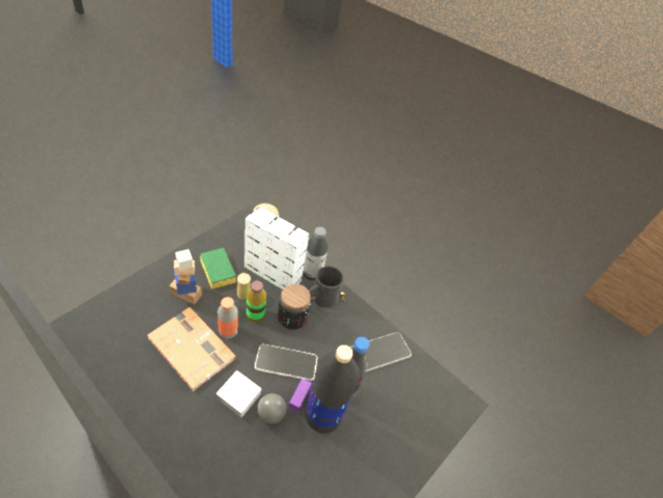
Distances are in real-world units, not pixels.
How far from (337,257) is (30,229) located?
58.31 inches

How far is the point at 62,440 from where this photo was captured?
169.3 centimetres

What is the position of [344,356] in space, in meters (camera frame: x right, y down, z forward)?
(0.025, 0.207, 0.957)

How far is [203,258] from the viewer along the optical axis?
1.41 meters

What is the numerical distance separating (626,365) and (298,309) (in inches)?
68.72

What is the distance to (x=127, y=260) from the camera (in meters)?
2.24

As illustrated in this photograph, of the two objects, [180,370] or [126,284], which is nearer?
[180,370]

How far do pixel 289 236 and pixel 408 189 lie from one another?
168.6 centimetres

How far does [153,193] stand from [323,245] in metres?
1.52

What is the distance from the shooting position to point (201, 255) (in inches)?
55.66

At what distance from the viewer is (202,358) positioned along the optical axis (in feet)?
4.01

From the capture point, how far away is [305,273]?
1.45 m

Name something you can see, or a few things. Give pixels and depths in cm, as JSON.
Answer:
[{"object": "book", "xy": [191, 348], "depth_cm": 123.7}, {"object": "bottle", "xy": [315, 253], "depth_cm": 136.3}, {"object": "phone", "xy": [385, 351], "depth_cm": 132.9}, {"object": "sponge", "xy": [218, 268], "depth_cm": 139.4}]

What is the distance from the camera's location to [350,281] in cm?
235.2

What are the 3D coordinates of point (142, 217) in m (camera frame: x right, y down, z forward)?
(-0.948, -0.159, 2.420)

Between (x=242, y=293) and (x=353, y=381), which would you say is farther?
(x=242, y=293)

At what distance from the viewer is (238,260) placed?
1.46 meters

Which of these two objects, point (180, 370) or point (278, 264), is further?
point (278, 264)
